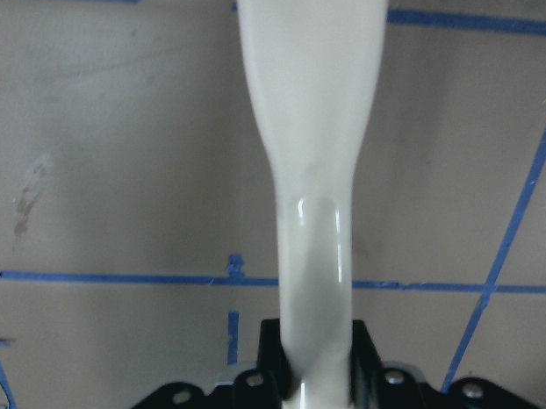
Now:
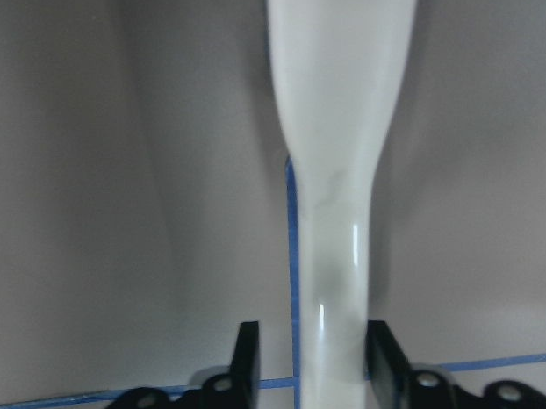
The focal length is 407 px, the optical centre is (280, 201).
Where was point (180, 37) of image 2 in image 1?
[184, 303]
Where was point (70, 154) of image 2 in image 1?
[130, 336]
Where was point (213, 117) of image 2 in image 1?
[194, 328]
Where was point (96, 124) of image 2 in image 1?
[144, 327]
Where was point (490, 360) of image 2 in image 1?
out of view
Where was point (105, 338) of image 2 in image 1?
out of view
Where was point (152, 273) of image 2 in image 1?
[156, 384]
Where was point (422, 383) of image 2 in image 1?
on the gripper
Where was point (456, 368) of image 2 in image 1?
out of view
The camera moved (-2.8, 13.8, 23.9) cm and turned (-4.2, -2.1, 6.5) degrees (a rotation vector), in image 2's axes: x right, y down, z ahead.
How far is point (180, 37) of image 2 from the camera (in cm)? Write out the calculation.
In image 1: (184, 303)
Lens distortion: small
Without the rotation = (184, 303) rotated by (4.2, 2.1, -6.5) degrees = (211, 280)
Parallax in y = 280 - 37 = 243 px
Pixels from centre = 280 - 201 = 79 px
Depth = (focal length × move down - pixels from centre × move ahead) / parallax = (407 × 13.8 - 79 × 23.9) / 243 = (5616.6 - 1888.1) / 243 = 3728.5 / 243 = 15.3 cm
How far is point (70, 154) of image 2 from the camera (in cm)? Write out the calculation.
In image 1: (130, 336)
Lens distortion: small
Without the rotation = (130, 336) rotated by (4.2, 2.1, -6.5) degrees = (164, 317)
Parallax in y = 317 - 154 = 163 px
Pixels from centre = 317 - 201 = 116 px
Depth = (focal length × move down - pixels from centre × move ahead) / parallax = (407 × 13.8 - 116 × 23.9) / 163 = (5616.6 - 2772.4) / 163 = 2844.2 / 163 = 17.4 cm
